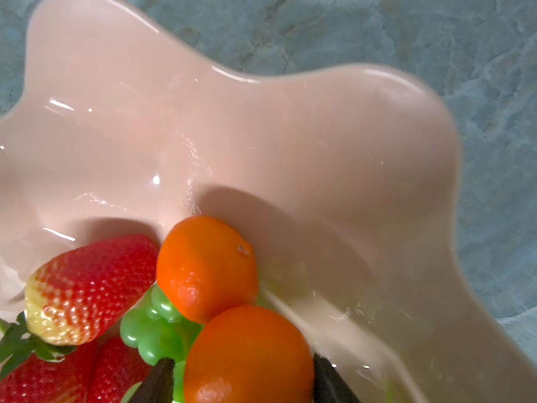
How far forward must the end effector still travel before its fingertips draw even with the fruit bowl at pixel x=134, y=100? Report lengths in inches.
1.6
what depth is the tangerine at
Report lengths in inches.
3.1
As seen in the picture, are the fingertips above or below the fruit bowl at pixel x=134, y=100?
below
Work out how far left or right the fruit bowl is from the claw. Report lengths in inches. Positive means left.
1.4
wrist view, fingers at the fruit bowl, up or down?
up
